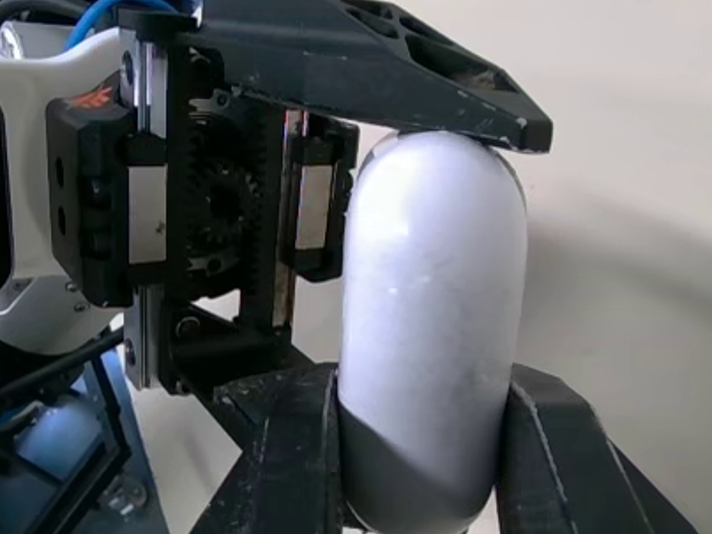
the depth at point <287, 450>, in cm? 7.1
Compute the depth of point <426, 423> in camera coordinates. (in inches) 3.0
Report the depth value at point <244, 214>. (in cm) 15.1
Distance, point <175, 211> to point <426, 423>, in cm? 8.3
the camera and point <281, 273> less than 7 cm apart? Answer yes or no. No
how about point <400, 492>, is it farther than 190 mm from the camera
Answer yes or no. No
